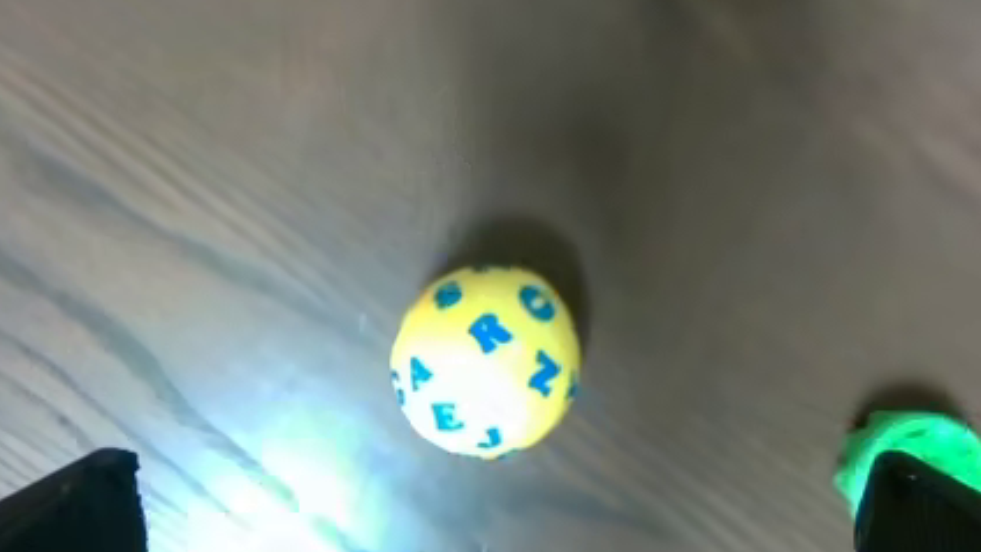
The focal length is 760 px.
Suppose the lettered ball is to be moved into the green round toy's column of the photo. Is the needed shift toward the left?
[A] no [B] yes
[A] no
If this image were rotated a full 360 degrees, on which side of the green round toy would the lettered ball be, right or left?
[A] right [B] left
[B] left
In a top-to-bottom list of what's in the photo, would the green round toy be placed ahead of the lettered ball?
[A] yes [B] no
[B] no
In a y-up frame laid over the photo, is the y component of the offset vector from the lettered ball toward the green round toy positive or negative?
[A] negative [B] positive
[A] negative
